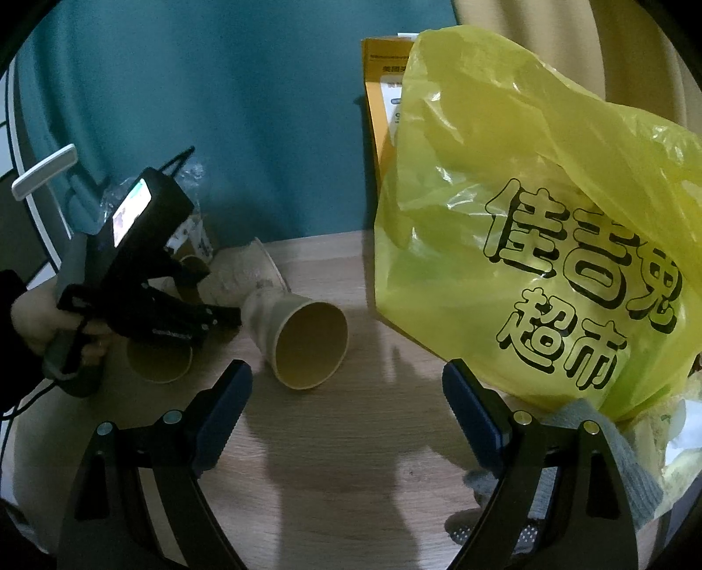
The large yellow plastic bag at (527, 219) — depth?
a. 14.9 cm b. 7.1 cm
a.
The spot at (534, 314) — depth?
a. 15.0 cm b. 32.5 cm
a.
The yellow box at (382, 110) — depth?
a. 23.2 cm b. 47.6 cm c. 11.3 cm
a.
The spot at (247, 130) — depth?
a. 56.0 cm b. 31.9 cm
b.
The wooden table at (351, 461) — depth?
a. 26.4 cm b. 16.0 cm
b.
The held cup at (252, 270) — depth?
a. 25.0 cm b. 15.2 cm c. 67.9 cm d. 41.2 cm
a.
